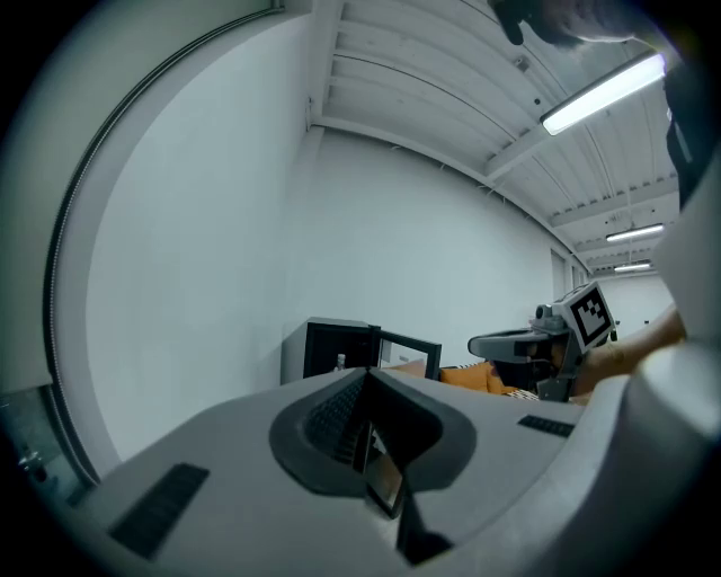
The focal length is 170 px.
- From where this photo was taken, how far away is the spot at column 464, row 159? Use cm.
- 148.0 cm.
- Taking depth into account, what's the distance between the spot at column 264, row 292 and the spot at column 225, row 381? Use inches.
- 23.6 in.
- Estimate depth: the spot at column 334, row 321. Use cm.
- 101.2 cm.
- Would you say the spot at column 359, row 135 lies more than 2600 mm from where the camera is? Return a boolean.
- False
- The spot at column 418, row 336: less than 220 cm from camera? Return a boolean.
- True
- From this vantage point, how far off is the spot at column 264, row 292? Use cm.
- 102.9 cm.
